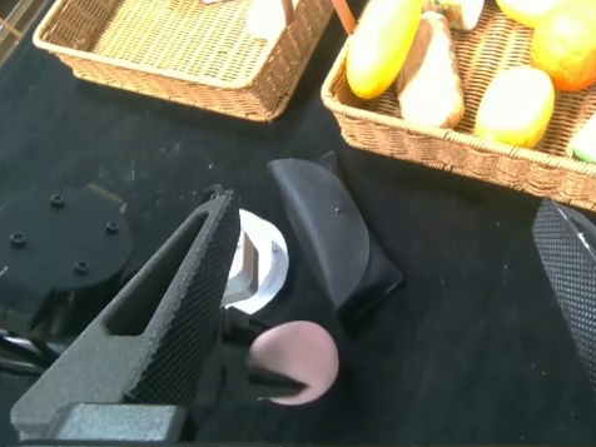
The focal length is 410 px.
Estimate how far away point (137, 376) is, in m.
0.07
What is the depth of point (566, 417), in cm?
30.3
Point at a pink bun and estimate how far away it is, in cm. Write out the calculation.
Pixel: (293, 349)
Endpoints: (276, 326), (319, 397)
Size in the image = sqrt((319 - 276)^2 + (397 - 326)^2) = 83 px
Real size ≈ 6.6 cm
Depth = focal length * real size / size in the image = 410 * 6.6 / 83 = 32.6 cm
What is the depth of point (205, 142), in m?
0.50
